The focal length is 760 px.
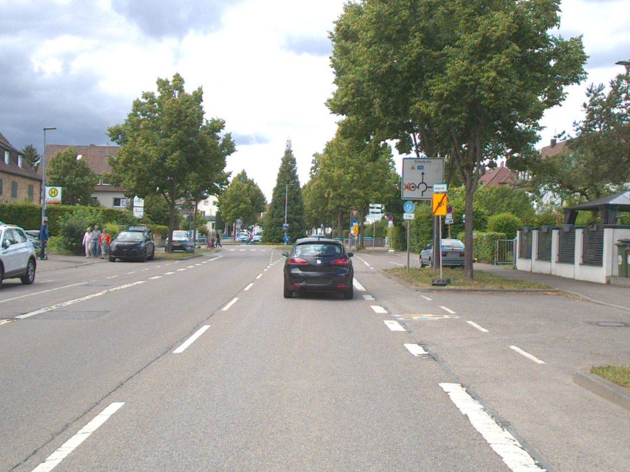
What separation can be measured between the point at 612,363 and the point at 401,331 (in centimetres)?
427

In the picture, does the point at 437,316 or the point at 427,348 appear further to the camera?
the point at 437,316

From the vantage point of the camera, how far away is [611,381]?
7.51 metres

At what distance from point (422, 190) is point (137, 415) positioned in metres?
22.9

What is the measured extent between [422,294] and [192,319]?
323 inches

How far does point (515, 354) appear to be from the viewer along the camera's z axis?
10.0m

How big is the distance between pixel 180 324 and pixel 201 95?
38892 mm

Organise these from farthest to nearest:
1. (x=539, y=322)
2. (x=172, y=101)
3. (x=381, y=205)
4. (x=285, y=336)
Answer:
(x=381, y=205)
(x=172, y=101)
(x=539, y=322)
(x=285, y=336)

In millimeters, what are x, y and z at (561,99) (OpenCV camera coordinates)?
(7314, -3845, 22224)

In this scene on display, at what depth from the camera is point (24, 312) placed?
14.5 metres

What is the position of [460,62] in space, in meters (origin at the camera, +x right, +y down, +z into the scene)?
(4.04, -4.58, 20.84)

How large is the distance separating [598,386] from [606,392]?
0.84 ft

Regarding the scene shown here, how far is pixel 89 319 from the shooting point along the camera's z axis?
13.3 metres

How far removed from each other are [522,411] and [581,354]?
3807mm

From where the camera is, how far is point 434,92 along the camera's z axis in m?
21.7

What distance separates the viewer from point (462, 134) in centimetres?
2370

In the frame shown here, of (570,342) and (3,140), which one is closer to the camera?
(570,342)

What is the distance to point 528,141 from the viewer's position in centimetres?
2473

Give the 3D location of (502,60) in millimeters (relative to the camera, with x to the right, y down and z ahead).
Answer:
(5094, -4537, 20449)

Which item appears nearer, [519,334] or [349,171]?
[519,334]

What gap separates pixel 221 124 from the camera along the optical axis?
4964 centimetres

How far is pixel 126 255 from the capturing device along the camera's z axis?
4017 cm

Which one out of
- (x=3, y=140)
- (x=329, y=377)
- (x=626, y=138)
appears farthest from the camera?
(x=3, y=140)
